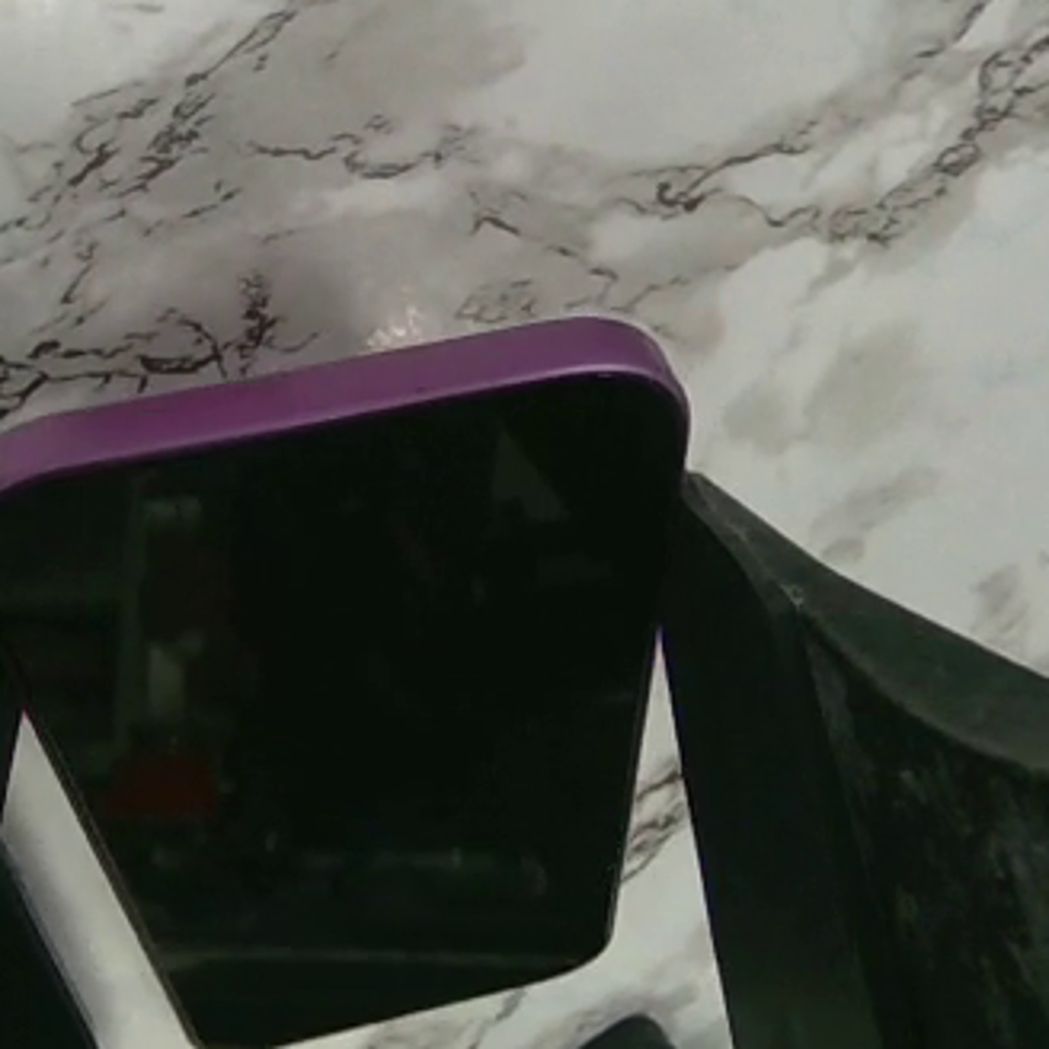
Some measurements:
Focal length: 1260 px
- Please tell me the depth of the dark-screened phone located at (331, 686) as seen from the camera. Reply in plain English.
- The z-distance from the camera to the dark-screened phone located at (331, 686) is 13.4 centimeters.
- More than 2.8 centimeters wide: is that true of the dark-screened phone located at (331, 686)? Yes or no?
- yes
